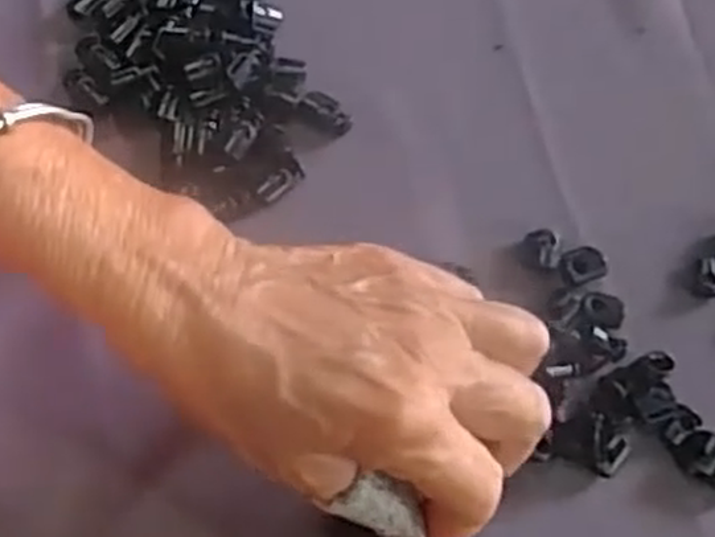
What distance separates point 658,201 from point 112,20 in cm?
22.1

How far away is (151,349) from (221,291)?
26 mm

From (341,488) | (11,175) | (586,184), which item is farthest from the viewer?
(586,184)

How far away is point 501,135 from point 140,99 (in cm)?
14.0

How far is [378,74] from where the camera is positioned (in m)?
0.381

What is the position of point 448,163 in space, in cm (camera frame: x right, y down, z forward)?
(3.4, -4.1, 37.6)

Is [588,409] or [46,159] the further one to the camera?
[588,409]

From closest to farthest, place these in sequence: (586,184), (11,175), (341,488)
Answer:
1. (11,175)
2. (341,488)
3. (586,184)

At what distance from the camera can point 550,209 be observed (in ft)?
1.221

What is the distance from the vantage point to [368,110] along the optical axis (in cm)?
37.9

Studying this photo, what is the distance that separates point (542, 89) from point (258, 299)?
0.169 meters

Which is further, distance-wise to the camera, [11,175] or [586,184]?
[586,184]

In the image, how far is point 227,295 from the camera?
0.271 metres

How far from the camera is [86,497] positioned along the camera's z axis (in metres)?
0.323

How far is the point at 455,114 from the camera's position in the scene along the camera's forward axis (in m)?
0.381

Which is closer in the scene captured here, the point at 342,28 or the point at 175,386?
the point at 175,386

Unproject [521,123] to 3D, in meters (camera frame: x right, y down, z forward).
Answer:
(0.062, -0.056, 0.381)

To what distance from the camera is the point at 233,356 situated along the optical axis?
0.267 m

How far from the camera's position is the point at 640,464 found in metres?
0.346

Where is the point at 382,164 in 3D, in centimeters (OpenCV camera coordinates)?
(0.9, -4.0, 37.5)

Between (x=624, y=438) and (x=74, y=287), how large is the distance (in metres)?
0.194

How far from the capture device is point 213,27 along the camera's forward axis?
0.373 metres

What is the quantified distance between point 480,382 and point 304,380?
0.177 feet
